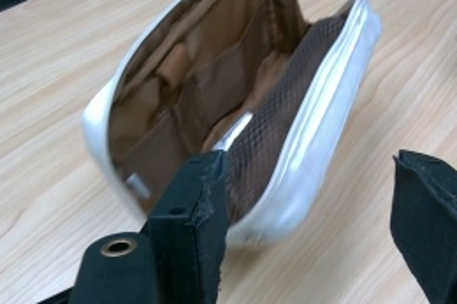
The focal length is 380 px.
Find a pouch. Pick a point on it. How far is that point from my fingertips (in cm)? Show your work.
Where the fingertips would meet: at (318, 198), depth ≈ 11.2 cm
Pouch: at (236, 79), depth ≈ 28.8 cm
Ahead = object depth - fingertip depth = 28.8 - 11.2 = 17.6 cm
Right of the fingertips ≈ -4.6 cm
Down from the fingertips ≈ -8.6 cm
Straight-line distance = sqrt(ahead^2 + right^2 + down^2) = sqrt(17.6^2 + (-4.6)^2 + (-8.6)^2) = 20.1 cm
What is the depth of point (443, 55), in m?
0.371
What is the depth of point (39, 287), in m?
0.231
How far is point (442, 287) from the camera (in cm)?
8.5
